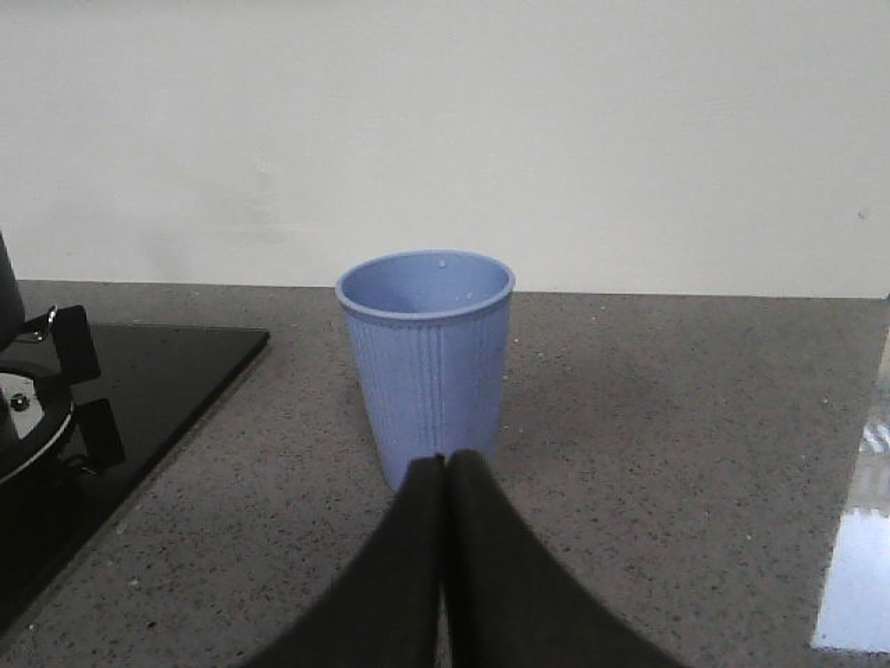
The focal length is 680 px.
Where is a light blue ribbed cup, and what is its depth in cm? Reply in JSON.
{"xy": [409, 341], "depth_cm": 27.9}
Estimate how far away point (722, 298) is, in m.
0.539
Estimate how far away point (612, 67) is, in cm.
48.7
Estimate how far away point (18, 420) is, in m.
0.396
